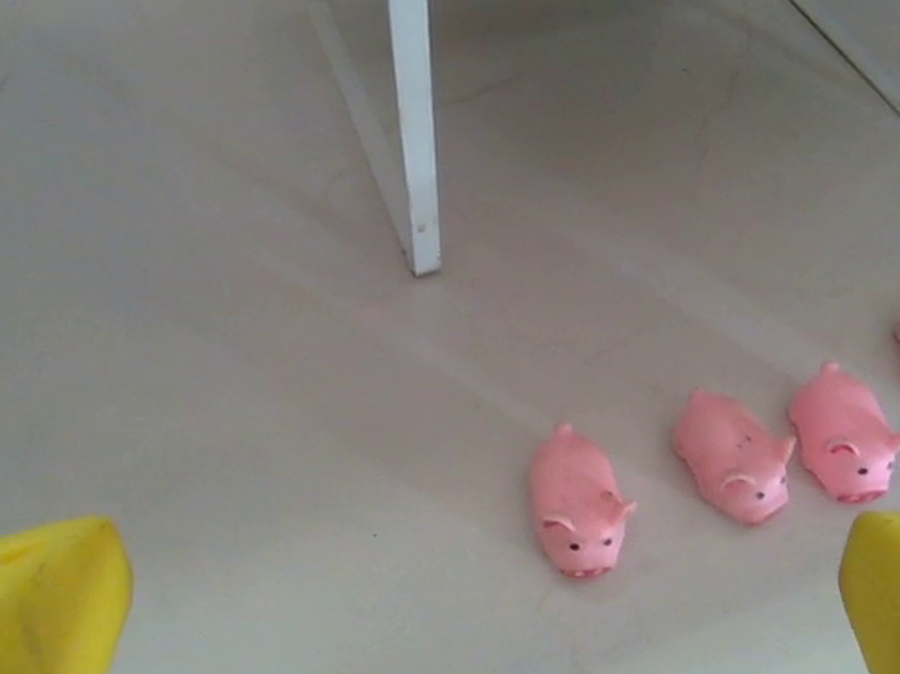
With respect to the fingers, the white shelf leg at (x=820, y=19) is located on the right.
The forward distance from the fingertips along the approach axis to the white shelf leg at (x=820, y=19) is 38.6 cm.
